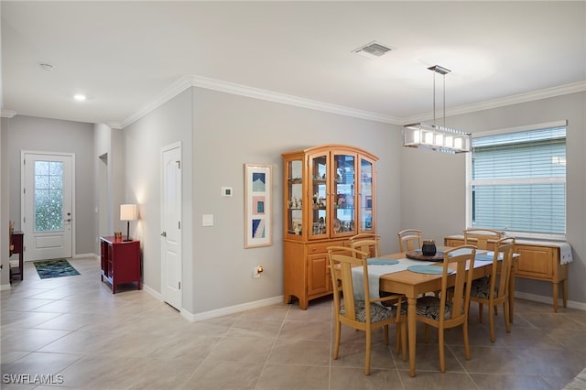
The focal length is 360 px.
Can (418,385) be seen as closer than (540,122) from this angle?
Yes

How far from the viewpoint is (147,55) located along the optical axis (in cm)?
340

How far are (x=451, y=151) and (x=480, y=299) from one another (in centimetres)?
154

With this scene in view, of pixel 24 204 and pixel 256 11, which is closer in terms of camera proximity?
pixel 256 11

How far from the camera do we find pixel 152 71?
12.7 feet

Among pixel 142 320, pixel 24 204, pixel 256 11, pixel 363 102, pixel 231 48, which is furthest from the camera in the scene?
pixel 24 204

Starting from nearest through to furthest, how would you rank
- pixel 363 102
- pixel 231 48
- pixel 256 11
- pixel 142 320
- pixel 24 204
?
pixel 256 11
pixel 231 48
pixel 142 320
pixel 363 102
pixel 24 204

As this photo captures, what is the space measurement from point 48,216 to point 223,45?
6.97 meters

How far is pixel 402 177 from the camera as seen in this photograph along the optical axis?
6305 millimetres

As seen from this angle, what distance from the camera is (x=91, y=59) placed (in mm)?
3520

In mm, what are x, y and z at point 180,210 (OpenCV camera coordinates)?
(-1331, 179, 4301)

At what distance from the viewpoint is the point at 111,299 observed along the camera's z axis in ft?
16.3

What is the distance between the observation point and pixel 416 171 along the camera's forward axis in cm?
610

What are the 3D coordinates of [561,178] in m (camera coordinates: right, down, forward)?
(3.42, -0.20, 4.61)

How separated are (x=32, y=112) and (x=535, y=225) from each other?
7.61 metres

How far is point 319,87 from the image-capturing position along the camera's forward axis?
14.6 feet

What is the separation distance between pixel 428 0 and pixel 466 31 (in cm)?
69

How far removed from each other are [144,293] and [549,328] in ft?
16.7

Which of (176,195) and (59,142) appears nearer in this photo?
(176,195)

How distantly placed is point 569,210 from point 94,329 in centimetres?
570

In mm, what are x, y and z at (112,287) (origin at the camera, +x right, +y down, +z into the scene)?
(-2722, 1385, 5457)

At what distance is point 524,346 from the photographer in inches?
131

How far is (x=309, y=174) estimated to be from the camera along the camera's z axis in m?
4.55
